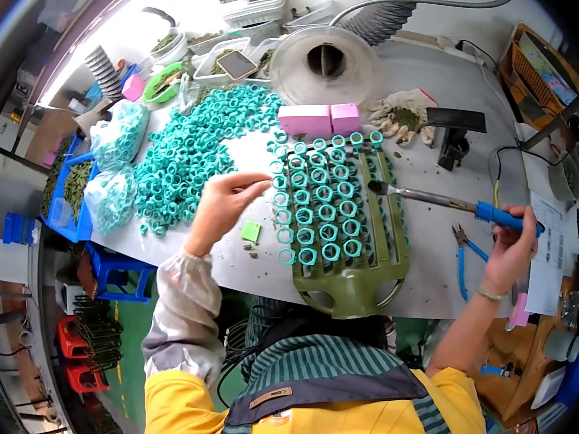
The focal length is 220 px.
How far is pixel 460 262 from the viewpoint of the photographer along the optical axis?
0.34 m

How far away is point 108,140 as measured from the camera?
1.631 feet

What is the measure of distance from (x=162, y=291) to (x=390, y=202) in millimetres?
398

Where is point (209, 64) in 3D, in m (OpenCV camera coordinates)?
(-0.296, -0.587, 0.661)

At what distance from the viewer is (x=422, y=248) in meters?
0.38

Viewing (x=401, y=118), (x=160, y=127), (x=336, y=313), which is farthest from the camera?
(x=160, y=127)

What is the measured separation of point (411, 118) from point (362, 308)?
434mm

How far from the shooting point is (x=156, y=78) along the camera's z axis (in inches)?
25.68

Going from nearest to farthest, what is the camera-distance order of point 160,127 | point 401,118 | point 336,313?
point 336,313
point 401,118
point 160,127

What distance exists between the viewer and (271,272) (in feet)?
1.41

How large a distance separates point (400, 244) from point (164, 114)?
31.51 inches

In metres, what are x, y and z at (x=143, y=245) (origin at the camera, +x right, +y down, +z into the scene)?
(-0.413, 0.078, 0.530)

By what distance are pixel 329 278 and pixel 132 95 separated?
1.09 meters

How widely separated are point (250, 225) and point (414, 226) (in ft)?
1.10

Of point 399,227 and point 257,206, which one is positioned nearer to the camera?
point 399,227

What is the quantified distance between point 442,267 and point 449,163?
0.23 meters

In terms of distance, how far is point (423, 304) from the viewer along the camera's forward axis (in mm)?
345

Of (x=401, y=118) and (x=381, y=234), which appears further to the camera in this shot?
(x=401, y=118)

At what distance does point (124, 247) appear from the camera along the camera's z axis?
1.760 feet

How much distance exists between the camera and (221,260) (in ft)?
1.51

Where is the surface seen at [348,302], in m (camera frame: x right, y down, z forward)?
(0.093, 0.133, 0.322)

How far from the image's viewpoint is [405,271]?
0.33m

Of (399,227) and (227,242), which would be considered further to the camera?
(227,242)
